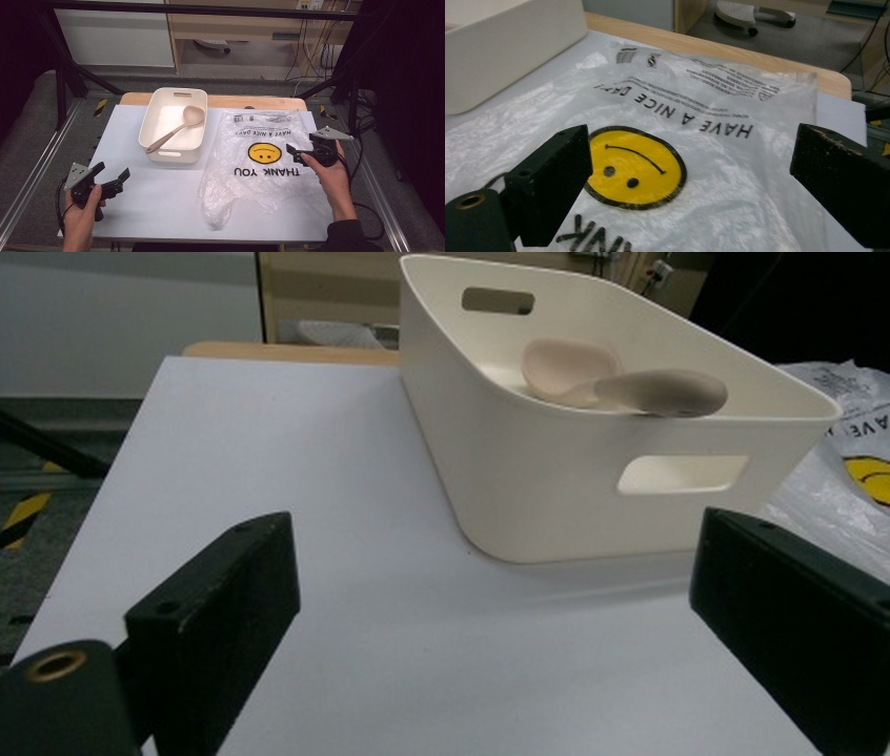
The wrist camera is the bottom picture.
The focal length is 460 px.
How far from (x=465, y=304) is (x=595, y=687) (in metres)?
0.348

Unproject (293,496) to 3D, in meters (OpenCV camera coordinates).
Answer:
(-0.087, -0.004, 0.258)

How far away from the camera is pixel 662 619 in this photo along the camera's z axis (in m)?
0.227

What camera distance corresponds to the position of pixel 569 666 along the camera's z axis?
0.644 feet

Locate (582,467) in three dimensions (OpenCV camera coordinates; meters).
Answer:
(0.058, -0.016, 0.194)

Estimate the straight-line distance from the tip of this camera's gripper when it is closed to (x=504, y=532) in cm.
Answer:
11.2

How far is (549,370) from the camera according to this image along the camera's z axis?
15.85 inches

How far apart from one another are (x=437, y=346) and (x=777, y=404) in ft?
0.662

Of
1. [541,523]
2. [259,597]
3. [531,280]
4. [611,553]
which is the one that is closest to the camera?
[259,597]

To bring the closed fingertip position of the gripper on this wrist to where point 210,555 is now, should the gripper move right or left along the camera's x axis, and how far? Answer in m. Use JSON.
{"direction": "left", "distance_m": 0.048}

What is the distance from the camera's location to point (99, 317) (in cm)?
116.7

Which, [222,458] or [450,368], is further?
[222,458]

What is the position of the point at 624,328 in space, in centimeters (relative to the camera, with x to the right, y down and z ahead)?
(15.4, -15.1, 39.1)

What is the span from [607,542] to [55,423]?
1.575 m

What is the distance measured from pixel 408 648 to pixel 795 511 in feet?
0.978

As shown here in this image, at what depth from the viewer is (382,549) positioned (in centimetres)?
23.6

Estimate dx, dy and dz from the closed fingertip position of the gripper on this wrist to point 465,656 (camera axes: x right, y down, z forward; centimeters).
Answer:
(-0.1, 5.7, 7.9)

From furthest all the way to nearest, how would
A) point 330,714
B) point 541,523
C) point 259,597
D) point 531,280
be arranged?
point 531,280 → point 541,523 → point 330,714 → point 259,597

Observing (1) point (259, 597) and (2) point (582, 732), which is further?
(2) point (582, 732)

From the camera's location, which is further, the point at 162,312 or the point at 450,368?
the point at 162,312

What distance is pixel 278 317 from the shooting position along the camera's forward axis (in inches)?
52.29

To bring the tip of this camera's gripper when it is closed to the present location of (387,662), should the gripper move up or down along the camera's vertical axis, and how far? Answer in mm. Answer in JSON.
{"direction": "down", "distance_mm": 57}

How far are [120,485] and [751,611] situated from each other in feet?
0.934

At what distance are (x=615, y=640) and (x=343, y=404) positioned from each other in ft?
0.832

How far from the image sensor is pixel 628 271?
1503 millimetres

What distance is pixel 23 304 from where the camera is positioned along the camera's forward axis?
1.104 m

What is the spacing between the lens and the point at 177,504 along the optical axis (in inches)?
9.42
